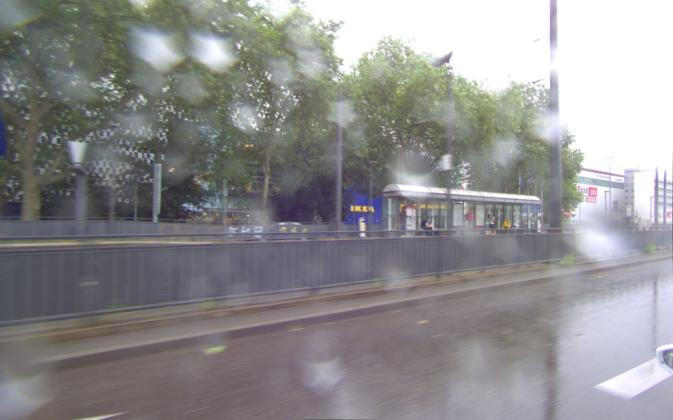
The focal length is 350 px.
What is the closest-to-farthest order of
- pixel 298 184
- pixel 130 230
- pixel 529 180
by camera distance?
pixel 130 230
pixel 298 184
pixel 529 180

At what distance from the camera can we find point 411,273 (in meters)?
6.50

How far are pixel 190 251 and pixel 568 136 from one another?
51015 millimetres

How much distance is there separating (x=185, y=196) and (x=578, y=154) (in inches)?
2109

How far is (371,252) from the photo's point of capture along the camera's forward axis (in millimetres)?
6010

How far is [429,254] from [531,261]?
404 centimetres

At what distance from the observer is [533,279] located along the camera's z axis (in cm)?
778

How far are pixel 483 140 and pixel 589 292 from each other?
86.7 ft

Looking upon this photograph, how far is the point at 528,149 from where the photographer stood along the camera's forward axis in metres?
42.1

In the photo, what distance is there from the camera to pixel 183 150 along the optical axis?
42.0m

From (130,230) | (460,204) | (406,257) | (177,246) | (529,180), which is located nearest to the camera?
(406,257)

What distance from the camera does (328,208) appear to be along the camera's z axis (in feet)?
164

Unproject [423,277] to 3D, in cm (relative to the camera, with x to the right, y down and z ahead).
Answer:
(163, 119, 663)

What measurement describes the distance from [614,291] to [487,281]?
7.88 m

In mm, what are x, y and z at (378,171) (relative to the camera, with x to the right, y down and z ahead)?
(4245, -4283, 37537)

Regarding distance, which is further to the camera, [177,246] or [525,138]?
[525,138]

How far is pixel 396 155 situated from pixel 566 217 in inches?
1933

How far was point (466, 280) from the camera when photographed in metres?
7.00

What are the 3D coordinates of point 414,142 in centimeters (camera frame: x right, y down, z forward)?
(821, -727, 3751)

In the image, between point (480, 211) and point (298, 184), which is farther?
point (298, 184)

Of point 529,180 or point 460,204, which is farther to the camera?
point 529,180

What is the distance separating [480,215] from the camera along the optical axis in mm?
28403

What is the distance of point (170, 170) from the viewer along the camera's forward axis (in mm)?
34949
